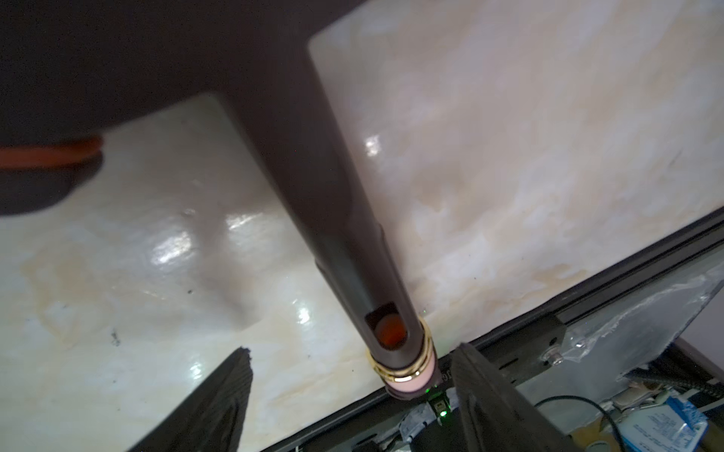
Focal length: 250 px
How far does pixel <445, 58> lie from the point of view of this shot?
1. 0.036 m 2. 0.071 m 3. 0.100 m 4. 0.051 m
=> 2. 0.071 m
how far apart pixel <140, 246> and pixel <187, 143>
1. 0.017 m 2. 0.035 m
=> 2. 0.035 m
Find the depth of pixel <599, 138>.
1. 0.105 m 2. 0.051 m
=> 1. 0.105 m
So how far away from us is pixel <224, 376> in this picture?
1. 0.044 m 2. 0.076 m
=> 2. 0.076 m
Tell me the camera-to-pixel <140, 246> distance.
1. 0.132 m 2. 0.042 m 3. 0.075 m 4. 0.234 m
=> 3. 0.075 m
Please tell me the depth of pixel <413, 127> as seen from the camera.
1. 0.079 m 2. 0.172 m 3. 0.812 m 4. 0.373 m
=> 1. 0.079 m
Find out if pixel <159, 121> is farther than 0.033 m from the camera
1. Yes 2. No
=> 1. Yes
